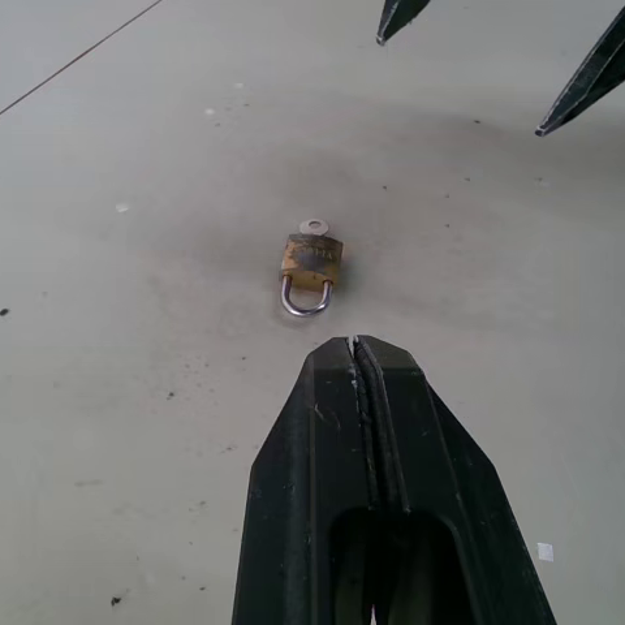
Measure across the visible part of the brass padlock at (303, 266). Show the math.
True size ≈ 2.3 cm
Edge pixels: (281, 263), (338, 273)
Apparent size = sqrt((338 - 281)^2 + (273 - 263)^2) = 58 px
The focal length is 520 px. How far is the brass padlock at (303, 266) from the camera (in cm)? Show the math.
Distance = focal length * true size / apparent size = 520 * 2.3 / 58 = 20.6 cm
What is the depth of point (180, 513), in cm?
15.2
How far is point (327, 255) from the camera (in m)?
0.208
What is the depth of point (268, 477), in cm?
6.5
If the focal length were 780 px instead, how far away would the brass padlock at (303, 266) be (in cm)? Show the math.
Distance = focal length * true size / apparent size = 780 * 2.3 / 58 = 30.9 cm
